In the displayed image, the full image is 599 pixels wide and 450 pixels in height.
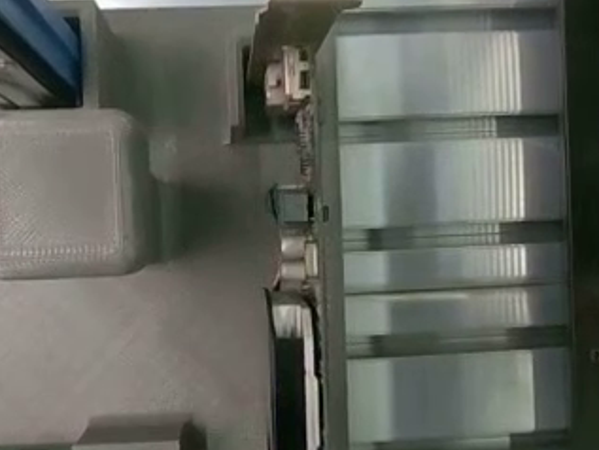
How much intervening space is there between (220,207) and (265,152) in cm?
2.5

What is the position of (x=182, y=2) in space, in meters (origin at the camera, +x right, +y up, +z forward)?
(-0.043, 0.080, 0.272)

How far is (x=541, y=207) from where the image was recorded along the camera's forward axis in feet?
0.913

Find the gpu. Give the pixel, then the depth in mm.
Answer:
[291, 432], 190 mm

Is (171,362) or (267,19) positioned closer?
(267,19)

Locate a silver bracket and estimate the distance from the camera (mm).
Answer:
[297,16], 158 mm

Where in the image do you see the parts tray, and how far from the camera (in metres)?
(176, 89), 0.265 metres

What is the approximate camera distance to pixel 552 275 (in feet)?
0.912

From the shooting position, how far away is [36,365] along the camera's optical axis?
10.18 inches

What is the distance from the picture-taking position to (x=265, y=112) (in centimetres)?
24.3

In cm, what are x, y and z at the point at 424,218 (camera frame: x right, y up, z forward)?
(4.5, 0.2, 27.6)

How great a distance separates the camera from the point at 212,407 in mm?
263

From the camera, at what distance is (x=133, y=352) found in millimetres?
262

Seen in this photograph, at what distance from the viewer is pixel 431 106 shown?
0.909 ft

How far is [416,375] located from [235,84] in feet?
0.411

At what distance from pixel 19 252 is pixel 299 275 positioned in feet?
0.291

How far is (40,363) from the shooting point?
259mm

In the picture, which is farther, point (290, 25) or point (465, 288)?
point (465, 288)

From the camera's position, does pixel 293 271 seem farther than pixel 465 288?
No

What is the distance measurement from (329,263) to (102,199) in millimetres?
145
